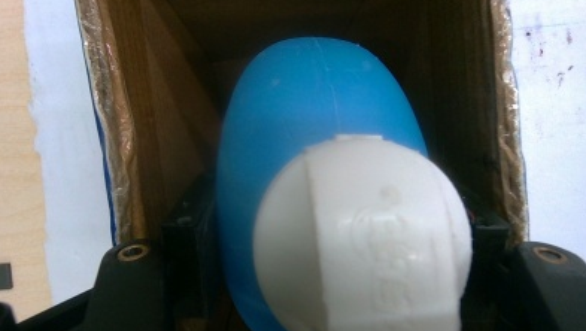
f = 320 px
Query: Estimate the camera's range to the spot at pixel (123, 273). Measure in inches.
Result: 2.4
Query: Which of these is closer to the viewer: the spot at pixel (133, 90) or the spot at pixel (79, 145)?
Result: spot at pixel (133, 90)
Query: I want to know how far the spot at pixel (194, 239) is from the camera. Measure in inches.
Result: 2.7
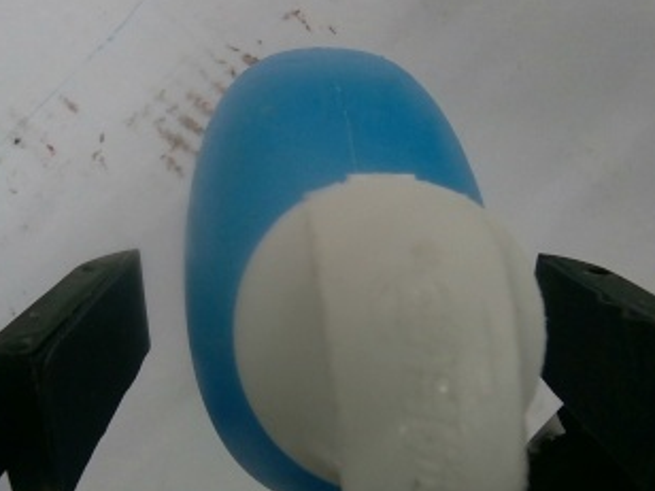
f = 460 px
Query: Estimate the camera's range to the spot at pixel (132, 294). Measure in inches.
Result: 3.7
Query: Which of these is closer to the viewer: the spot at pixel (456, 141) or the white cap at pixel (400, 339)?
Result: white cap at pixel (400, 339)
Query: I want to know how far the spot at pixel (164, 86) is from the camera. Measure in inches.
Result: 8.9
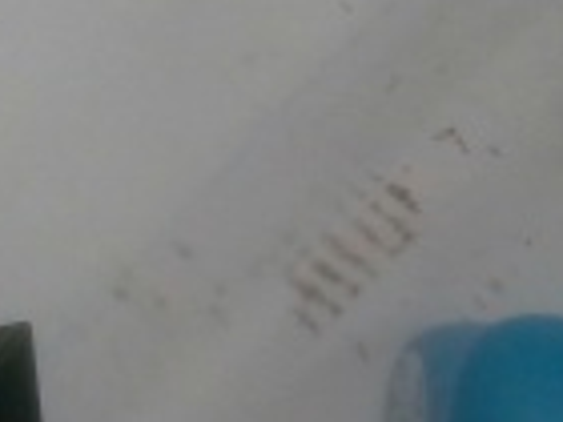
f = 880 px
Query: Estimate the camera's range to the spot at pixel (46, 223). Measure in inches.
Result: 14.6
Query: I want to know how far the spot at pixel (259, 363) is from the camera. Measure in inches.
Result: 14.2
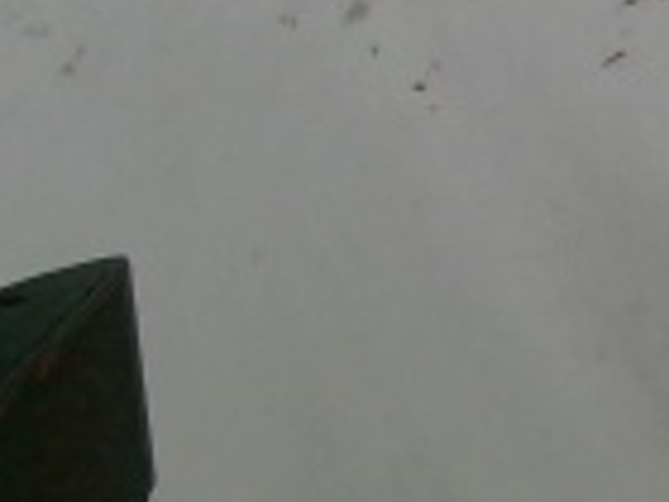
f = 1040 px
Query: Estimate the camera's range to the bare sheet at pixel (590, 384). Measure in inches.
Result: 7.8
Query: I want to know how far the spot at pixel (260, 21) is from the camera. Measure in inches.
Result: 9.2
